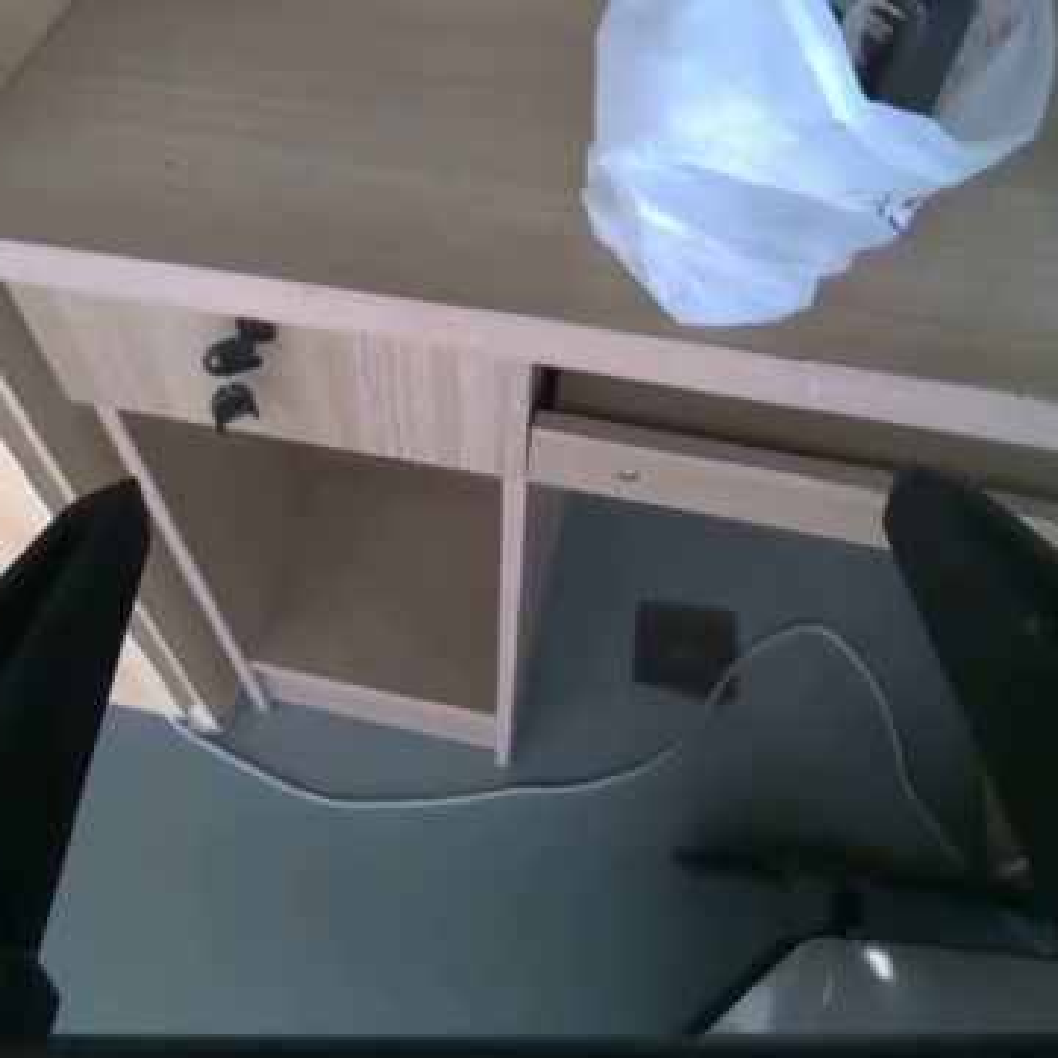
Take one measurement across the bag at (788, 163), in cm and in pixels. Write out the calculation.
Actual size ≈ 16.3 cm
Edges: (589, 163), (994, 163)
Apparent size = 994 − 589 = 405 px
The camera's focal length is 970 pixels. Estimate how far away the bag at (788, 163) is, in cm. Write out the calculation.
Distance from the camera = focal length × actual size ÷ apparent size = 970 × 16.3 ÷ 405 = 39.0 cm
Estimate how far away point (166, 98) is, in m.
0.538
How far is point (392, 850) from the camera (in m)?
1.045
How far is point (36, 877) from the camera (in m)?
0.097
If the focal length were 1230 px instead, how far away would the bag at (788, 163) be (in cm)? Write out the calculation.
Distance from the camera = focal length × actual size ÷ apparent size = 1230 × 16.3 ÷ 405 = 49.5 cm
